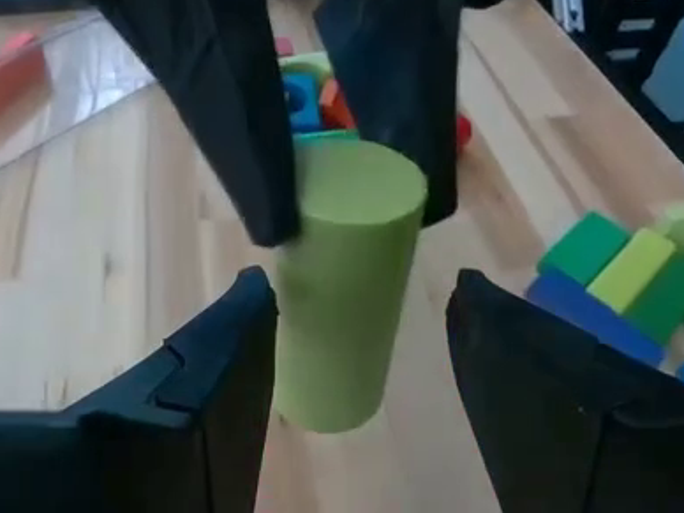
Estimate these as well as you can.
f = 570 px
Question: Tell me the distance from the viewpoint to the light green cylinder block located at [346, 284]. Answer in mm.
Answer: From where the picture was taken, the light green cylinder block located at [346, 284] is about 104 millimeters away.

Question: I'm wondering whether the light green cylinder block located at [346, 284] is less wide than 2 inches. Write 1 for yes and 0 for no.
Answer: 1

